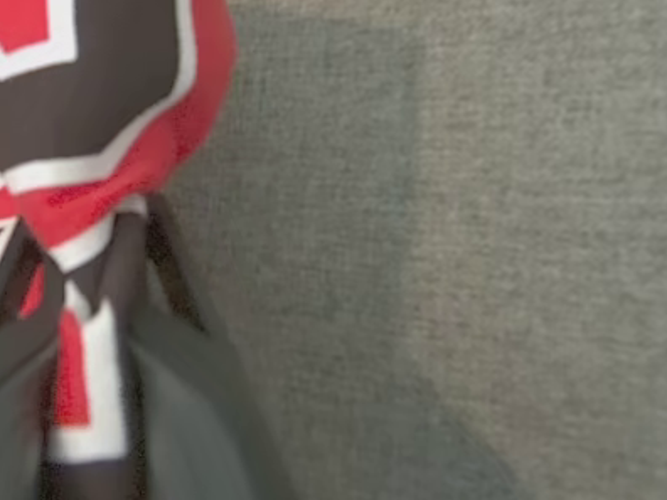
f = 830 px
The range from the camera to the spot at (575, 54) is 13.2cm.
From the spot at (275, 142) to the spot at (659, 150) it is 5.5cm.
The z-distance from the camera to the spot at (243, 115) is 15.1cm.
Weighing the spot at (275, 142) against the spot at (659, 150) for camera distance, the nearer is the spot at (659, 150).
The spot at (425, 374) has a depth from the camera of 13.4cm.
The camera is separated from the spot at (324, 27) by 14.8cm.
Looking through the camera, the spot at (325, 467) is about 13.7cm away.
